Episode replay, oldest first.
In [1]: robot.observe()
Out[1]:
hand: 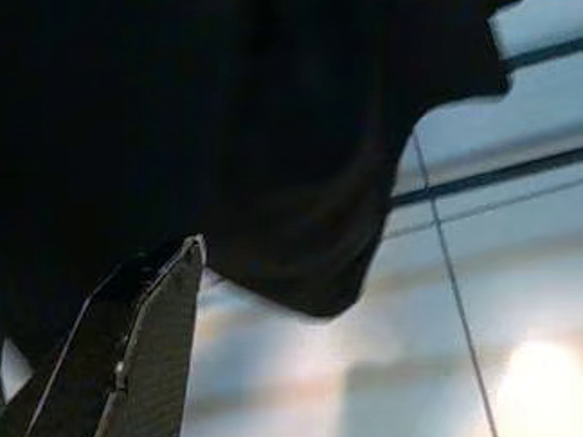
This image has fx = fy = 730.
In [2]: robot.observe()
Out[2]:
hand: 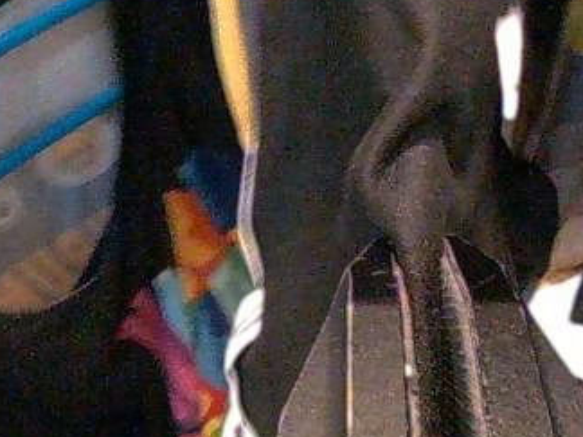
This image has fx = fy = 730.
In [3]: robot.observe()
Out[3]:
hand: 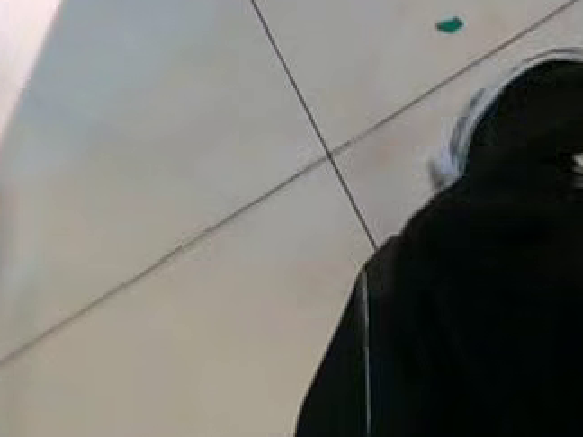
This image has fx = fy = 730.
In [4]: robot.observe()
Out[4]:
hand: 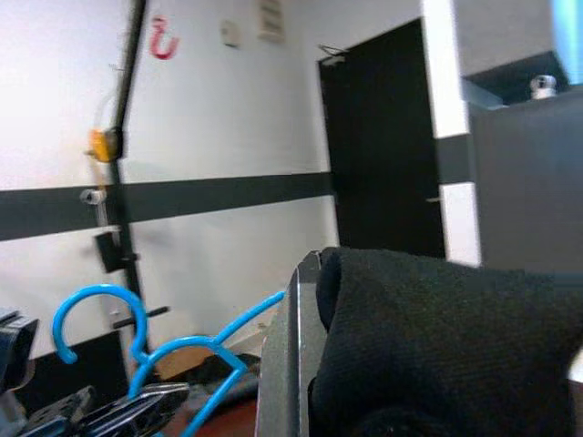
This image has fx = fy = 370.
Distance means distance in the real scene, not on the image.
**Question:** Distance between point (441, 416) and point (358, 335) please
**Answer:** about 2.7 centimeters

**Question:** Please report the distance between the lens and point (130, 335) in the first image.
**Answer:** about 8.4 centimeters

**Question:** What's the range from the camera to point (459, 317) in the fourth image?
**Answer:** about 6.9 centimeters

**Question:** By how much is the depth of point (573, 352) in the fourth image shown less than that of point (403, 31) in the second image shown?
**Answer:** 4.7 centimeters

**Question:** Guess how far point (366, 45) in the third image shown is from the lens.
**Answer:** about 80.4 centimeters

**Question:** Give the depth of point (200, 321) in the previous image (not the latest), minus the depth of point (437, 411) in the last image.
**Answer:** 74.9 centimeters

